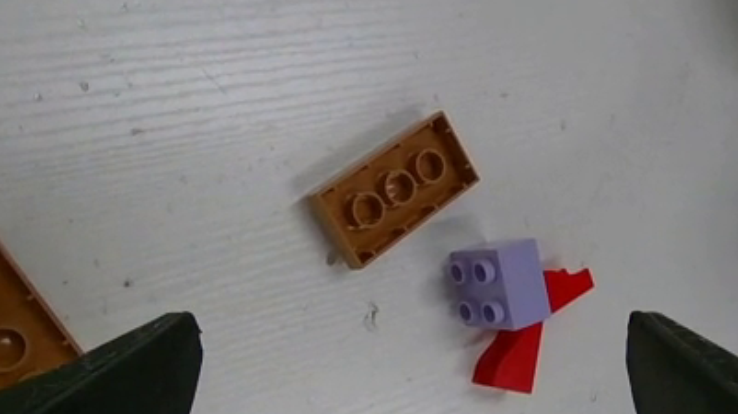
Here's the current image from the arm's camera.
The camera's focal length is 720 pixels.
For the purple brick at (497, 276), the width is 0.04 m.
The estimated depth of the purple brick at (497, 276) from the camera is 0.27 m.
